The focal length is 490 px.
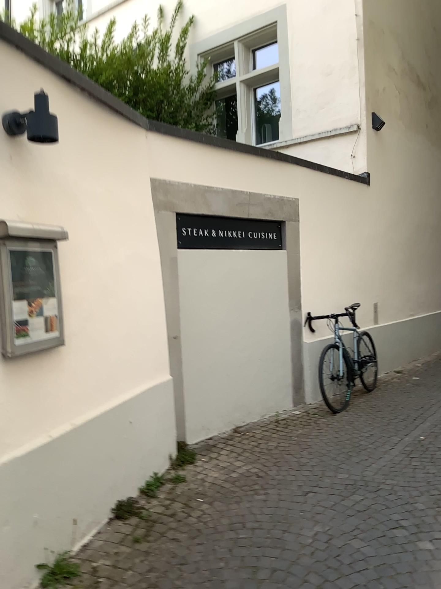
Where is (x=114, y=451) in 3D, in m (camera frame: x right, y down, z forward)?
(-0.63, 0.94, 2.91)

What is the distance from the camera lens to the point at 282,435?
4.16m

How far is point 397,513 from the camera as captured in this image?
2.81m

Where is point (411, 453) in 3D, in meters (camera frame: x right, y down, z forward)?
(1.44, 1.21, 3.72)

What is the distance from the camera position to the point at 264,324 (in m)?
4.69

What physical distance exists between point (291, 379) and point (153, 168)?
254cm

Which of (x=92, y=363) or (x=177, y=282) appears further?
(x=177, y=282)

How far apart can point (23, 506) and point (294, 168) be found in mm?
3889

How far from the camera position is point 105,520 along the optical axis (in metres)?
2.74

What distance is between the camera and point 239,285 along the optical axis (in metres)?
4.45

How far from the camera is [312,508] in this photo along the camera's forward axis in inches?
114

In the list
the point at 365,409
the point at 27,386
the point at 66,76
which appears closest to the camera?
the point at 27,386

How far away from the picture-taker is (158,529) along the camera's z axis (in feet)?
8.81

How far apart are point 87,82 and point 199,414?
2597 millimetres

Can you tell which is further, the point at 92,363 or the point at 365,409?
the point at 365,409

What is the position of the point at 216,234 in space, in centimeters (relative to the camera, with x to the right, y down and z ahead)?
(-5, -52, 437)

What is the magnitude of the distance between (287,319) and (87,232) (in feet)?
8.56

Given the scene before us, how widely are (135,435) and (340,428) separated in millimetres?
2014

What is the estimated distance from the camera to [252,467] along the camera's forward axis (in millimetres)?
3498

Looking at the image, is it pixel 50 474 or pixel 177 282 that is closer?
pixel 50 474

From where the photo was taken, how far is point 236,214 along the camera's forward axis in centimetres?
440

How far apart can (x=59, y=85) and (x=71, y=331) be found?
131 centimetres

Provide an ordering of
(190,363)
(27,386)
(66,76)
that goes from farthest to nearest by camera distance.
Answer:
(190,363) → (66,76) → (27,386)
